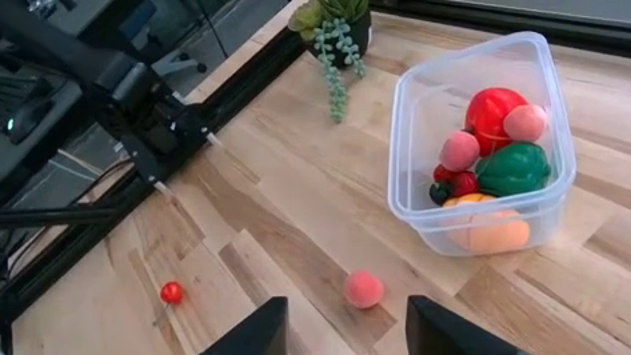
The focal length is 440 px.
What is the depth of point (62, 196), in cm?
262.5
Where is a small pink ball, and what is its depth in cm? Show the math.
Location: (364, 287)
Edges: (349, 276), (376, 303)
Size in pixels = sqrt((376 - 349)^2 + (303 - 276)^2) = 38 px
Real size ≈ 3.3 cm
Depth = focal length * real size / size in pixels = 440 * 3.3 / 38 = 38.2 cm
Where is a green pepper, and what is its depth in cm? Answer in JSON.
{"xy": [512, 172], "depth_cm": 33.3}
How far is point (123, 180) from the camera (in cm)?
70.3
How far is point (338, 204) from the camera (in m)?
0.467
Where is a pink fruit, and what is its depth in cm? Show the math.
Location: (459, 152)
Edges: (451, 170), (469, 134)
Size in pixels = sqrt((469 - 451)^2 + (170 - 134)^2) = 40 px
Real size ≈ 3.3 cm
Depth = focal length * real size / size in pixels = 440 * 3.3 / 40 = 36.3 cm
